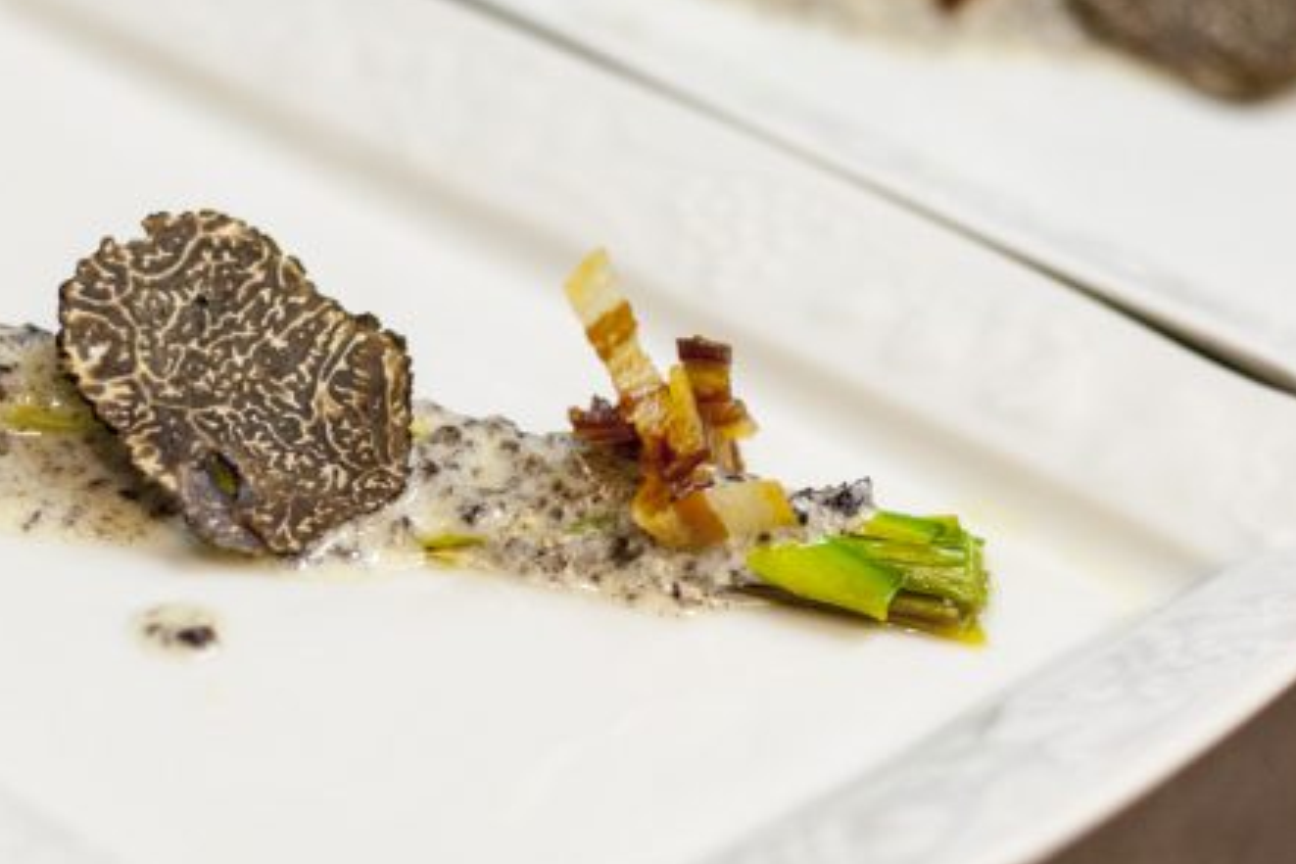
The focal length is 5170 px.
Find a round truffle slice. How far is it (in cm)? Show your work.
Pixel: (239, 380)
Endpoints: (89, 254), (380, 504)
Apparent span = √((380 - 89)² + (504 - 254)²) = 384 px
Actual span ≈ 4.0 cm
Distance from the camera = focal length × actual span / apparent span = 5170 × 4.0 / 384 = 53.9 cm
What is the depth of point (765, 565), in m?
0.528
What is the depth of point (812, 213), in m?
0.580
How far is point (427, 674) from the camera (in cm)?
51.4
